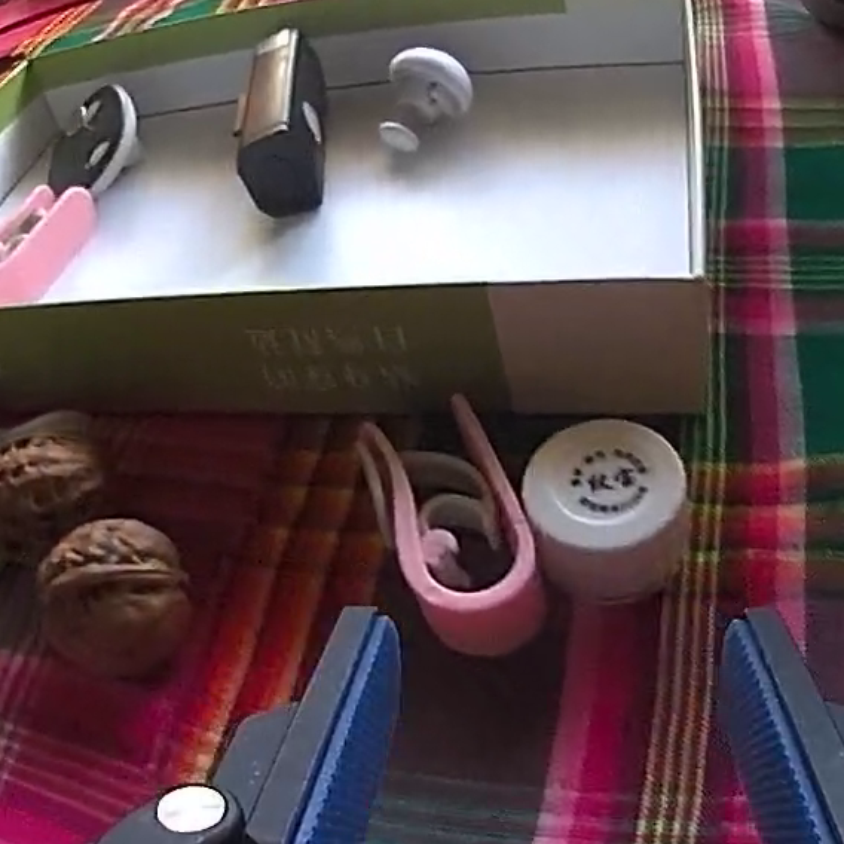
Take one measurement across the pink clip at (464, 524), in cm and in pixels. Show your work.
Real size ≈ 2.2 cm
Edges: (397, 557), (518, 498)
Apparent size = √((518 - 397)² + (557 - 498)²) = 135 px
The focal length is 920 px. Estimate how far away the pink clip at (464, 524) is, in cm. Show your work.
Distance = focal length × real size / apparent size = 920 × 2.2 / 135 = 15.0 cm
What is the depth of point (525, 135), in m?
0.251
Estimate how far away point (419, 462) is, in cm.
16.0
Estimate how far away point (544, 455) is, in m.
0.153
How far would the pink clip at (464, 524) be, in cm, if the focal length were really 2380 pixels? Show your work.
Distance = focal length × real size / apparent size = 2380 × 2.2 / 135 = 38.8 cm
